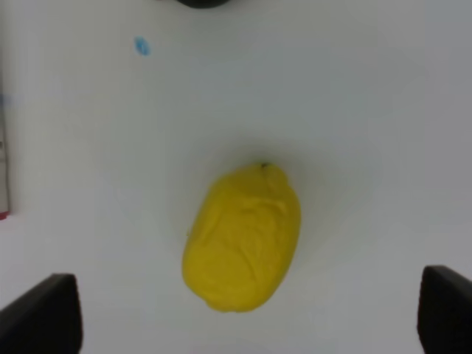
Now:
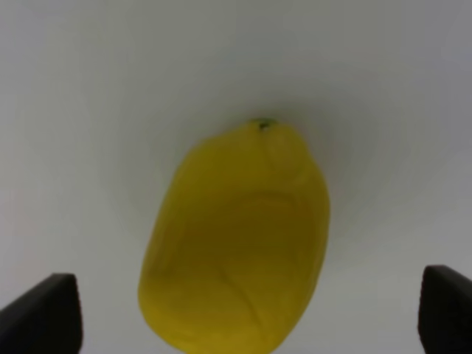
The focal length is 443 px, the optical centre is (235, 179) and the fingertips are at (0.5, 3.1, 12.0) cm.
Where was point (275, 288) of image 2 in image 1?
[266, 258]
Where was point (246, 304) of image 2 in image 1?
[248, 267]
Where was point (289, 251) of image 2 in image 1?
[275, 235]
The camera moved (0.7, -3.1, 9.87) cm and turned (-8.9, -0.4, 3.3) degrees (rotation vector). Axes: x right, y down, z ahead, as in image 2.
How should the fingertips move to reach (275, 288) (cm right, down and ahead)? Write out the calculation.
Same point in image 1: (266, 258)
Lens distortion: small
Without the rotation = (266, 258) rotated by (8.9, 0.4, -3.3) degrees = (271, 186)
Shift in y = 186 − 288 = -102 px
Pixels from centre = 186 − 179 = 7 px
Depth = (focal length × move down − pixels from centre × move ahead) / shift = (443 × (-3.1) − 7 × 9.87) / (-102) = (-1373.3 − 69.09) / (-102) = -1442.39 / (-102) = 14.1 cm
Right of the camera = (x − centre x) × depth / focal length = (275 − 235) × 14.1 / 443 = 1.3 cm
Down from the camera = (y − centre y) × depth / focal length = (288 − 179) × 14.1 / 443 = 3.5 cm
From the fingertips = (right, down, depth) − fingertips = (1.3, 3.5, 14.1) − (0.5, 3.1, 12.0) = (0.8, 0.4, 2.1) cm
Between the fingers? no
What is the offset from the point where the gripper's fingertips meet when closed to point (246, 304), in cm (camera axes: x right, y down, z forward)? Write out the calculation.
Same point in image 1: (248, 267)
Lens distortion: small
Without the rotation = (248, 267) rotated by (8.9, 0.4, -3.3) degrees = (254, 196)
Shift in y = 196 − 304 = -108 px
Pixels from centre = 196 − 179 = 17 px
Depth = (focal length × move down − pixels from centre × move ahead) / shift = (443 × (-3.1) − 17 × 9.87) / (-108) = (-1373.3 − 167.79) / (-108) = -1541.09 / (-108) = 14.3 cm
Right of the camera = (x − centre x) × depth / focal length = (246 − 235) × 14.3 / 443 = 0.4 cm
Down from the camera = (y − centre y) × depth / focal length = (304 − 179) × 14.3 / 443 = 4.0 cm
From the fingertips = (right, down, depth) − fingertips = (0.4, 4.0, 14.3) − (0.5, 3.1, 12.0) = (-0.1, 0.9, 2.3) cm
Between the fingers? no
